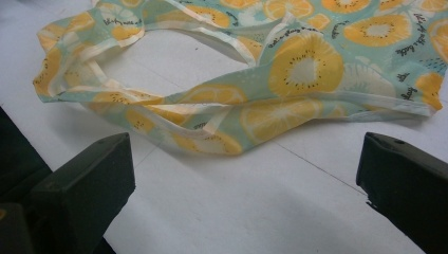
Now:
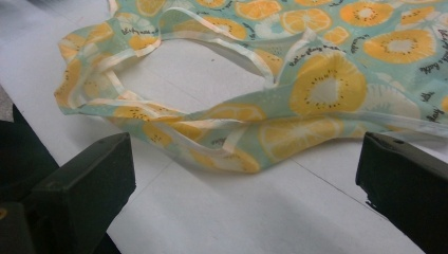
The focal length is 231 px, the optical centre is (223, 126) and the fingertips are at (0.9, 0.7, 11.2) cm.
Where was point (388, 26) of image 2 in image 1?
[367, 12]
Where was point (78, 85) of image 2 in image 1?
[59, 74]
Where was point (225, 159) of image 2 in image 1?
[206, 140]
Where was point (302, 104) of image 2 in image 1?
[282, 84]
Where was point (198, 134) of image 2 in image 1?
[181, 120]
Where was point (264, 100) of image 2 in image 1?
[243, 80]
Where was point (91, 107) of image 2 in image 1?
[70, 93]
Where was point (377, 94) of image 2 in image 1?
[354, 74]
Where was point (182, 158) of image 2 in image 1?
[165, 143]
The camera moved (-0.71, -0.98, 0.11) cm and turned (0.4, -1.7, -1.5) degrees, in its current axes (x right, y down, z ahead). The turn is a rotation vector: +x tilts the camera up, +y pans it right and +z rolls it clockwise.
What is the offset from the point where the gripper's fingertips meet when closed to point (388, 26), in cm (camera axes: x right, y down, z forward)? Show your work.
Match in image 1: (367, 12)
Lens distortion: small
Corrected for the turn = (367, 12) rotated by (-0.4, 1.7, 1.5) degrees = (379, 16)
Shift in y = 16 − 26 = -10 px
Pixels from centre = 16 − 126 = -110 px
Depth = (focal length × move down − pixels from centre × move ahead) ÷ shift = (231 × (-0.98) − (-110) × 0.11) ÷ (-10) = (-226.38 − (-12.1)) ÷ (-10) = -214.28 ÷ (-10) = 21.4 cm
Right of the camera ≈ 15.5 cm
Down from the camera ≈ -9.4 cm
From the fingertips = (right, down, depth) − fingertips = (15.5, -9.4, 21.4) − (0.9, 0.7, 11.2) = (14.6, -10.1, 10.2) cm
If I closed now, would that point be between the fingertips? no
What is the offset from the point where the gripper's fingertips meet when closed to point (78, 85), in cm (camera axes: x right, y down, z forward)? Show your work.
Match in image 1: (59, 74)
Lens distortion: small
Corrected for the turn = (59, 74) rotated by (-0.4, 1.7, 1.5) degrees = (71, 73)
Shift in y = 73 − 85 = -12 px
Pixels from centre = 73 − 126 = -53 px
Depth = (focal length × move down − pixels from centre × move ahead) ÷ shift = (231 × (-0.98) − (-53) × 0.11) ÷ (-12) = (-226.38 − (-5.83)) ÷ (-12) = -220.55 ÷ (-12) = 18.4 cm
Right of the camera = (x − centre x) × depth ÷ focal length = (78 − 223) × 18.4 ÷ 231 = -11.5 cm
Down from the camera = (y − centre y) × depth ÷ focal length = (85 − 126) × 18.4 ÷ 231 = -3.3 cm
From the fingertips = (right, down, depth) − fingertips = (-11.5, -3.3, 18.4) − (0.9, 0.7, 11.2) = (-12.4, -4.0, 7.2) cm
If I closed now, would that point be between the fingertips? no
